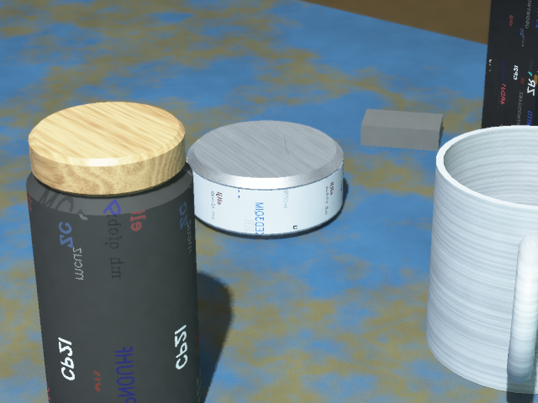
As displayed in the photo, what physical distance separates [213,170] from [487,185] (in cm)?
14.9

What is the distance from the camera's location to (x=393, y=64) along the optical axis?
34.70 inches

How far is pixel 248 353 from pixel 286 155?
0.468ft

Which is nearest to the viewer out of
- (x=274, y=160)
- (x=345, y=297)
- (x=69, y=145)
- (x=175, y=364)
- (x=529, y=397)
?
(x=69, y=145)

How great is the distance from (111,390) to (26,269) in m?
0.17

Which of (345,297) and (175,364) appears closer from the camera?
(175,364)

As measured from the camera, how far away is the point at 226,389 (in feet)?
1.72

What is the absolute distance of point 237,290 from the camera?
0.60m

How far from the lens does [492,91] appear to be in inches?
24.47

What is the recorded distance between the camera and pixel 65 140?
0.45m

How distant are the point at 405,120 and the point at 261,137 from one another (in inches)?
4.61

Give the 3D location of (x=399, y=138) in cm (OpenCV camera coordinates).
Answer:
(7.9, -3.9, 74.6)

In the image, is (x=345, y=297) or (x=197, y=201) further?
(x=197, y=201)

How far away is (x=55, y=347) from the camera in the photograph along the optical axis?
18.57 inches

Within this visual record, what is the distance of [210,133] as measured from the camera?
0.68m

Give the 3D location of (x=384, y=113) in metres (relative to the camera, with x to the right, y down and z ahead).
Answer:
(0.072, -0.055, 0.763)

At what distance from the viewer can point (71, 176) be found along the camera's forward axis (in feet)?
1.42
